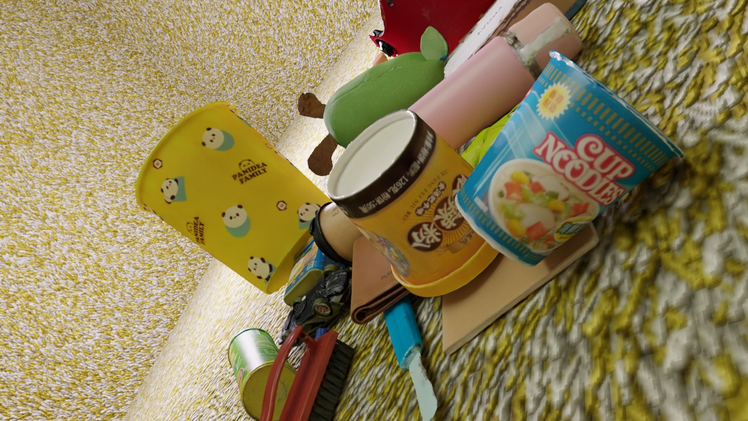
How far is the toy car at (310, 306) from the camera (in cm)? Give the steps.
Opposite edges: (278, 343), (351, 273)
Actual size across the line of sight: about 13.3 cm
Size in pixels = sqrt((351 - 278)^2 + (343 - 273)^2) = 101 px
Focal length: about 540 px
Depth = focal length * actual size / size in pixels = 540 * 13.3 / 101 = 71.1 cm
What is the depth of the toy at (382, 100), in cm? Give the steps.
Opposite edges: (308, 161), (448, 45)
Actual size across the line of sight: about 25.8 cm
Size in pixels = sqrt((448 - 308)^2 + (161 - 45)^2) = 182 px
Depth = focal length * actual size / size in pixels = 540 * 25.8 / 182 = 76.5 cm
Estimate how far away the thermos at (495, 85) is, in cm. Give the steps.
Opposite edges: (434, 129), (568, 19)
Actual size across the line of sight: about 16.9 cm
Size in pixels = sqrt((568 - 434)^2 + (129 - 19)^2) = 173 px
Depth = focal length * actual size / size in pixels = 540 * 16.9 / 173 = 52.8 cm
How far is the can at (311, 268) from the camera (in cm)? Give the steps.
Opposite edges: (327, 256), (284, 301)
Actual size across the line of sight: about 8.9 cm
Size in pixels = sqrt((327 - 284)^2 + (301 - 256)^2) = 62 px
Depth = focal length * actual size / size in pixels = 540 * 8.9 / 62 = 77.5 cm
